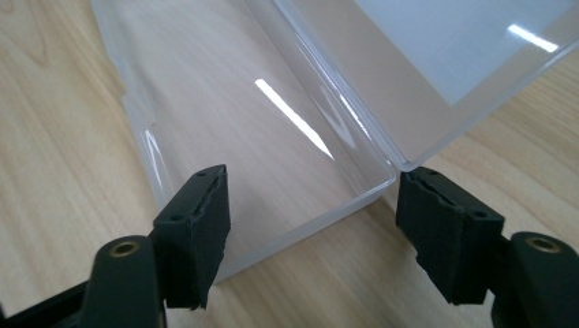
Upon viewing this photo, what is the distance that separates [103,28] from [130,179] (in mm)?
91

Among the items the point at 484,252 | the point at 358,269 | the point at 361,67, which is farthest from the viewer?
the point at 361,67

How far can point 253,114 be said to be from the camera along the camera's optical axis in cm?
11.5

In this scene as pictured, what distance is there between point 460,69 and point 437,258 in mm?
84

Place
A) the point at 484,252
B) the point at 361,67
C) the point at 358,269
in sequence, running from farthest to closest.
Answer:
the point at 361,67
the point at 358,269
the point at 484,252

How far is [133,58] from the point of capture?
0.142 meters

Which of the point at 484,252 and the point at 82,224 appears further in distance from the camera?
the point at 82,224

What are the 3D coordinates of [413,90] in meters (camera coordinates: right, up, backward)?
(0.048, 0.028, -0.114)

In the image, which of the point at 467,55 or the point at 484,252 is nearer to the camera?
the point at 484,252

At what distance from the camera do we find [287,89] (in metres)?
0.117

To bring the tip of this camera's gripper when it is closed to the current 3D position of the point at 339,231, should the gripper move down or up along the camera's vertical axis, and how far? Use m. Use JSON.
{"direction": "down", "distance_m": 0.017}

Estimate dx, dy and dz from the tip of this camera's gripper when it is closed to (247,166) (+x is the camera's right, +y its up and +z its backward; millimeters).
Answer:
(-25, 6, -4)

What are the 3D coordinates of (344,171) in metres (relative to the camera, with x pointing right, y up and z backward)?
(0.018, -0.003, -0.097)

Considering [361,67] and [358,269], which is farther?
[361,67]

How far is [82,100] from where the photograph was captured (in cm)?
13.2

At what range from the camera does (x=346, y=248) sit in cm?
10.2

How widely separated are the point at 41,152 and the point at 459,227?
151 millimetres

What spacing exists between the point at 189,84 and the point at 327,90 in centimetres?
6.1

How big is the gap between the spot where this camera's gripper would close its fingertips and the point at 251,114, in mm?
35

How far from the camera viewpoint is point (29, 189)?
11.4 centimetres

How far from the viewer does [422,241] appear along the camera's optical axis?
77 millimetres

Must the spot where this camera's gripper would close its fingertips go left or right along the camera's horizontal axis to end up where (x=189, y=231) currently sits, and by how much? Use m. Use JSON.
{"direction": "left", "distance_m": 0.029}

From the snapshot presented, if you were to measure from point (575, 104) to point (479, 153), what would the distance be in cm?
5.2

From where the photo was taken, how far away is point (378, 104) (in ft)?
0.364

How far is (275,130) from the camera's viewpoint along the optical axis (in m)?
0.108

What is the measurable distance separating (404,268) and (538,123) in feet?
0.283

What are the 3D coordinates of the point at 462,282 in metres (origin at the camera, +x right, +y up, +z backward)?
(0.039, -0.027, -0.066)
